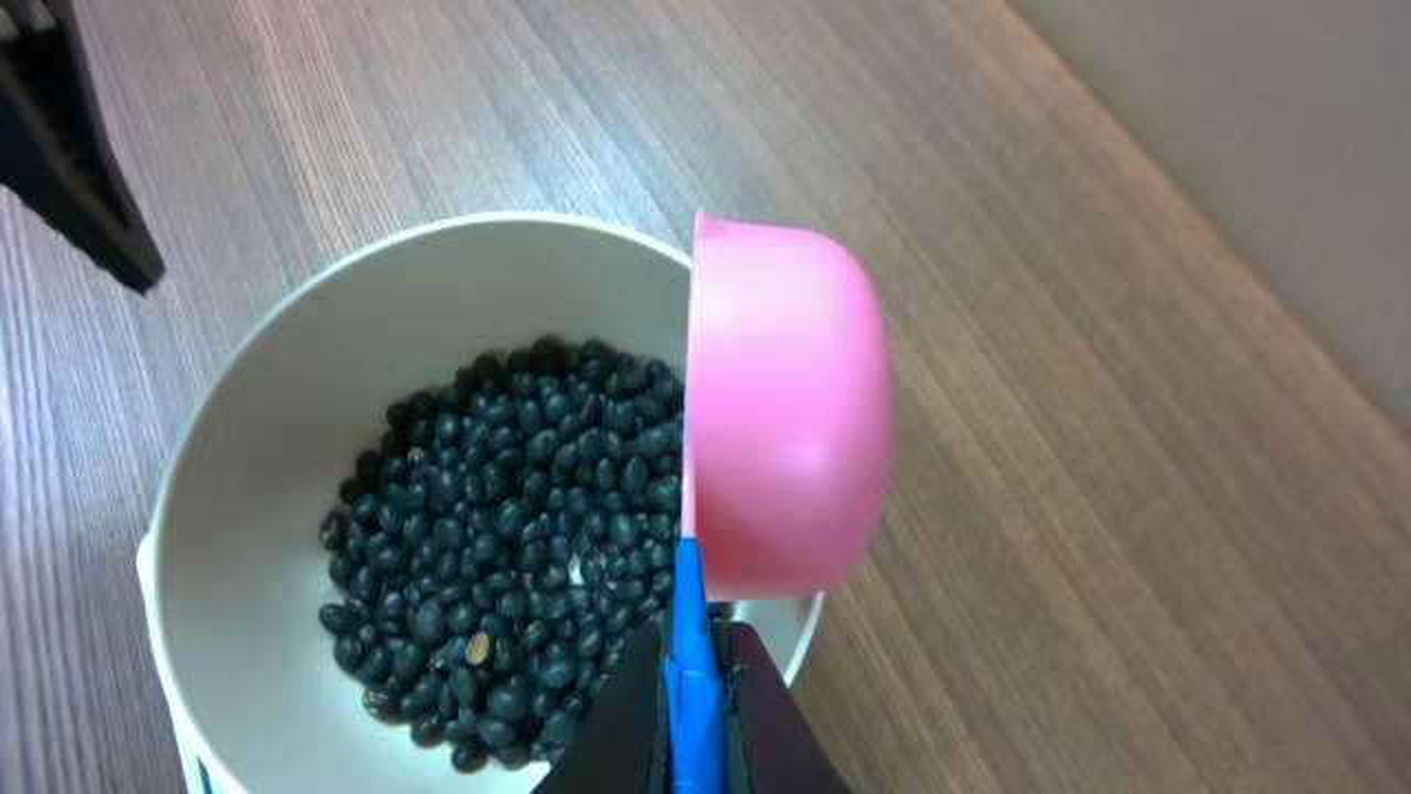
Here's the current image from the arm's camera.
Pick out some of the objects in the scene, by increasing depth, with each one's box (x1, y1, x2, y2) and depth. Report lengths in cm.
- white bowl: [150, 214, 822, 794], 17.9 cm
- black bean: [452, 737, 485, 772], 19.8 cm
- black bean: [476, 717, 516, 748], 19.8 cm
- black bean: [485, 686, 529, 723], 19.9 cm
- black bean: [448, 666, 481, 706], 20.1 cm
- black bean: [362, 688, 399, 719], 20.1 cm
- black bean: [410, 712, 445, 748], 20.1 cm
- black bean: [538, 659, 575, 690], 20.3 cm
- black bean: [355, 646, 392, 686], 20.4 cm
- black bean: [333, 635, 364, 673], 20.4 cm
- black bean: [412, 600, 445, 644], 20.5 cm
- black bean: [573, 626, 604, 659], 20.8 cm
- black bean: [317, 604, 359, 635], 20.8 cm
- black bean: [348, 567, 381, 602], 21.0 cm
- black bean: [646, 476, 681, 514], 22.3 cm

